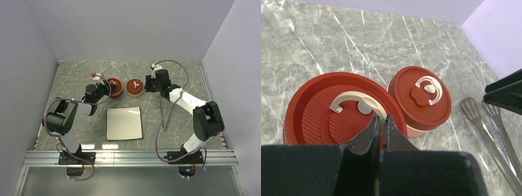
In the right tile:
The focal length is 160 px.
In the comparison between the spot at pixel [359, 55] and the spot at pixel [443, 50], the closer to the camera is the spot at pixel [359, 55].
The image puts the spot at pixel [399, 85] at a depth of 25.9 centimetres.
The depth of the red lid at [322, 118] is 14.8 centimetres.
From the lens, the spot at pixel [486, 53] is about 68.0 centimetres away.
